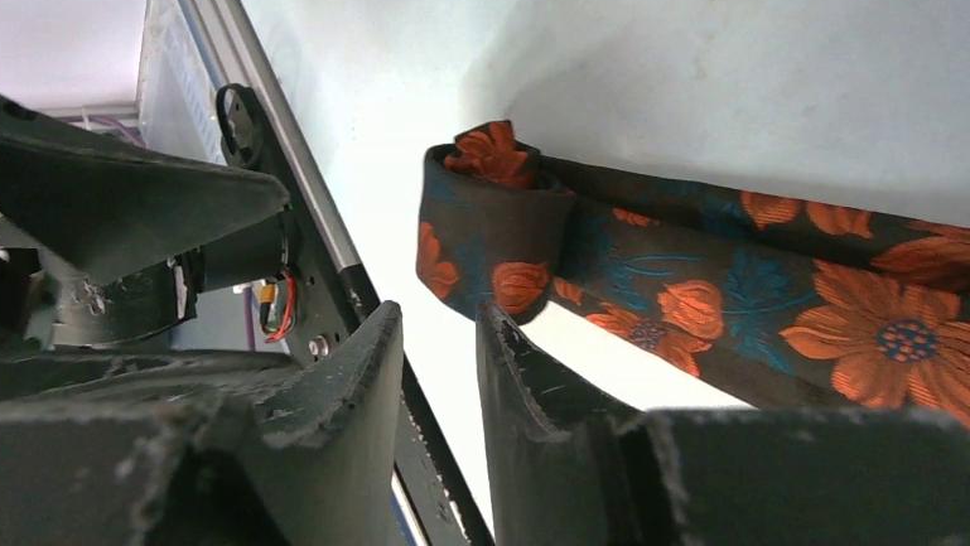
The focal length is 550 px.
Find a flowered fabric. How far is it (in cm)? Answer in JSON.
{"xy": [794, 296], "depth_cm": 13.4}
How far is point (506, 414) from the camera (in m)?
0.079
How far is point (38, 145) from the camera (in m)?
0.155
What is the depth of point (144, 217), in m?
0.181
